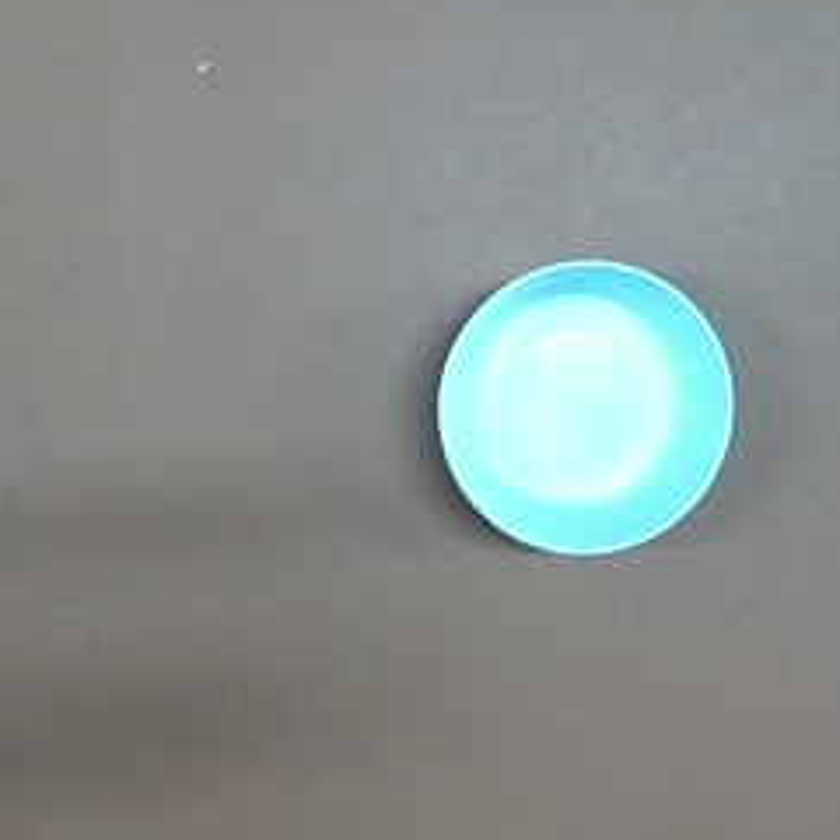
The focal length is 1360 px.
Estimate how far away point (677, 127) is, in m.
0.576
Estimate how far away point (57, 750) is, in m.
0.626
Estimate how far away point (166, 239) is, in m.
0.589
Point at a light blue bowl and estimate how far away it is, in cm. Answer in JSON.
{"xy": [586, 383], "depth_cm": 58.6}
